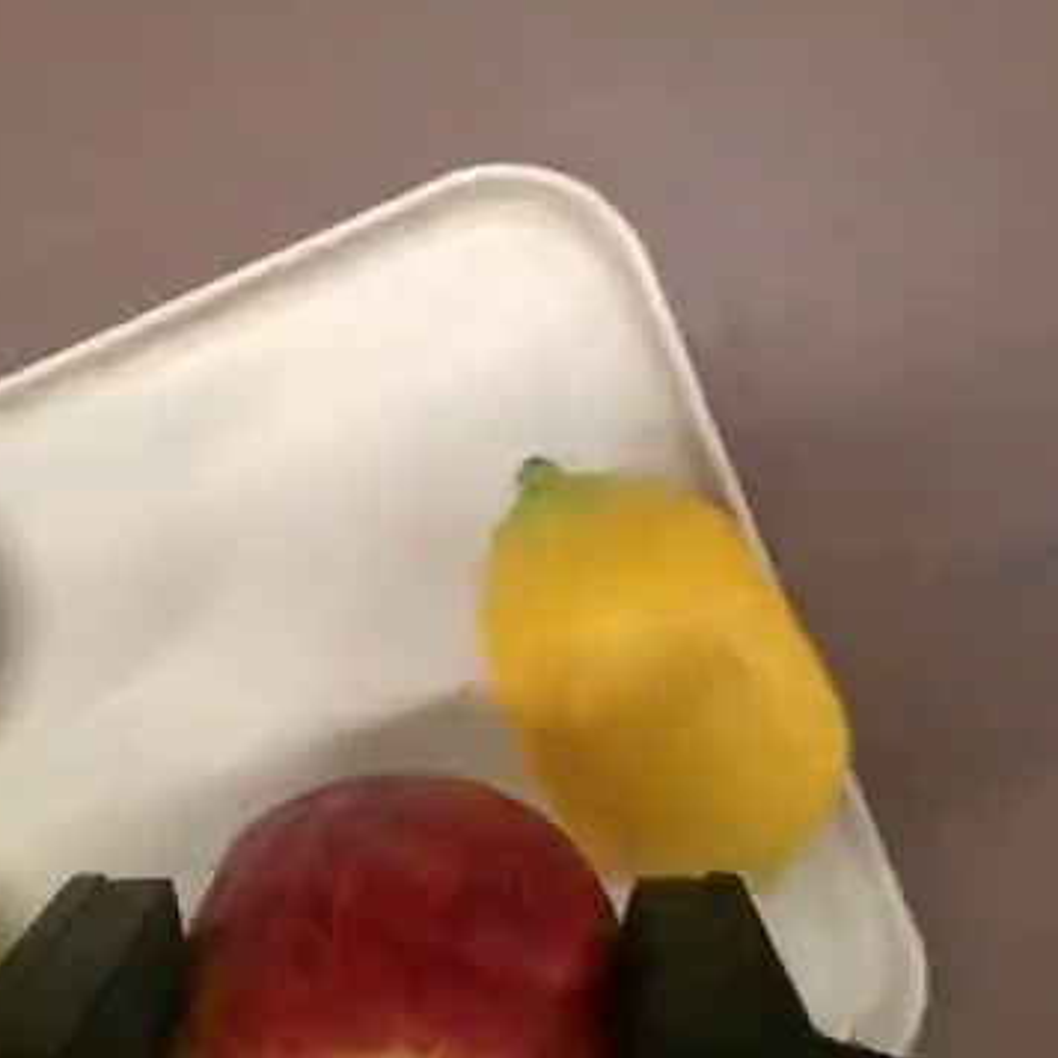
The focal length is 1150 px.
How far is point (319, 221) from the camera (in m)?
0.253
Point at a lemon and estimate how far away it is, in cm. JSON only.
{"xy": [661, 667], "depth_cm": 19.6}
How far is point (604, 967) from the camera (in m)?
0.133
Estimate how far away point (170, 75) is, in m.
0.253
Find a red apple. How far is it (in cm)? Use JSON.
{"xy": [390, 1000], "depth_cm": 12.3}
